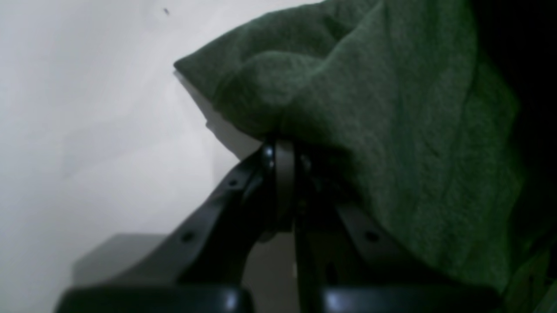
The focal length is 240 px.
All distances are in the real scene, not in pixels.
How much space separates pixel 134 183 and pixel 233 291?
0.296 ft

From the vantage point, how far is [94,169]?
0.104 m

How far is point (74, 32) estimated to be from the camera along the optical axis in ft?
0.347

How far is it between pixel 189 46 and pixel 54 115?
0.067m

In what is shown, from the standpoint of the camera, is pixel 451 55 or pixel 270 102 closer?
pixel 270 102

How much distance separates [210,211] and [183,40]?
0.093 metres

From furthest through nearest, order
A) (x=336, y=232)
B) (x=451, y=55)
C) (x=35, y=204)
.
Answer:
1. (x=451, y=55)
2. (x=35, y=204)
3. (x=336, y=232)

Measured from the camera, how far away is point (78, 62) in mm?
105

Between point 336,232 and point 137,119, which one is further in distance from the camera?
point 137,119

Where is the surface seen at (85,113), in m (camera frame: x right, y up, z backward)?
(-0.089, 0.020, -0.105)

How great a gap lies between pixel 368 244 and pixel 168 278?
0.047 metres

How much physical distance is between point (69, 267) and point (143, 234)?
0.031 meters

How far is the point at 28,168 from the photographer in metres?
0.098

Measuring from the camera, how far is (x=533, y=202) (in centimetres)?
16.7

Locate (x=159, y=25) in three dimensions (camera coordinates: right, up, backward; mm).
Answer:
(-61, 66, -116)

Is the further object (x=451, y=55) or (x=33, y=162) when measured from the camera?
(x=451, y=55)

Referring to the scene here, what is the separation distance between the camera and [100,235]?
0.103 m

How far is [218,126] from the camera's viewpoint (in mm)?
120

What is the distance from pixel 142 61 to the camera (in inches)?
4.43

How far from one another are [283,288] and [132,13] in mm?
154

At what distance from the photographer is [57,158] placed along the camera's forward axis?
101 mm

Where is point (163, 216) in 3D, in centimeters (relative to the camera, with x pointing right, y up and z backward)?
(-5.6, -2.7, -11.0)

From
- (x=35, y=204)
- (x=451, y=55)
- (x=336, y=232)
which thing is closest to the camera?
(x=336, y=232)
